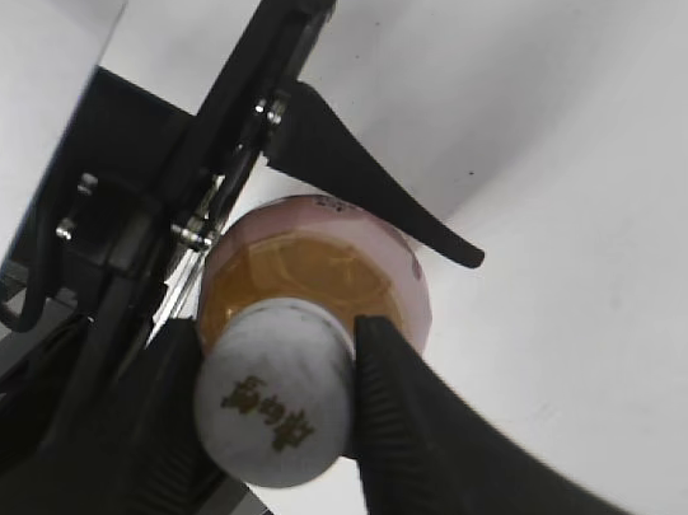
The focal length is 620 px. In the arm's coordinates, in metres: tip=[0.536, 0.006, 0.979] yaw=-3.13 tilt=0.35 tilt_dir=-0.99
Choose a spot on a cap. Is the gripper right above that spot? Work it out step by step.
Cap: at (271, 396)
Going straight down, the gripper lands at: (278, 365)
Offset right in the image ≈ 0.001 m
Offset up in the image ≈ -0.002 m
Image right, in the arm's axes = (cos(yaw), sin(yaw)) = (cos(-3.13), sin(-3.13)) = (-1.000, -0.012)
Image up, in the arm's axes = (-sin(yaw), cos(yaw)) = (0.012, -1.000)
Move = offset right × image right + offset up × image up = 0.001 × (-1.000, -0.012) + (-0.002) × (0.012, -1.000) = (-0.001, 0.002) m
Target = tip + move = (0.536, 0.006) + (-0.001, 0.002) = (0.535, 0.008) m
Distance to move = √((-0.001)² + 0.002²) = 0.002 m
Lined up (within 0.02 m)? 0.002 < 0.02, so yes
